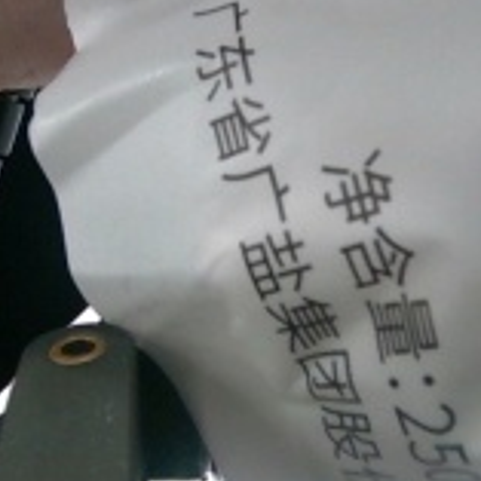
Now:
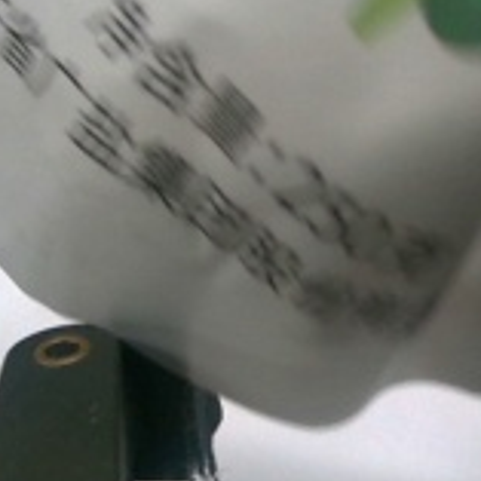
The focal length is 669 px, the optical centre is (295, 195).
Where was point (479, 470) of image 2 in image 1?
out of view
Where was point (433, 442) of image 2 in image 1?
out of view
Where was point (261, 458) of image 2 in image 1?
out of view
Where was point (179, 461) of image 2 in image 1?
on the gripper
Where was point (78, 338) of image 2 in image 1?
on the gripper
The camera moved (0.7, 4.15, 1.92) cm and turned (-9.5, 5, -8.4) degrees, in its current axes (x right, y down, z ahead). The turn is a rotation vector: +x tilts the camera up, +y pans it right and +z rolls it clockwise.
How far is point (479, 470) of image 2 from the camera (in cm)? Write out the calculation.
In image 1: out of view, so can't triangulate
Depth by eye ≈ 16.2 cm
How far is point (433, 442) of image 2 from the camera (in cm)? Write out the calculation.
In image 1: out of view, so can't triangulate
Depth by eye ≈ 17.2 cm
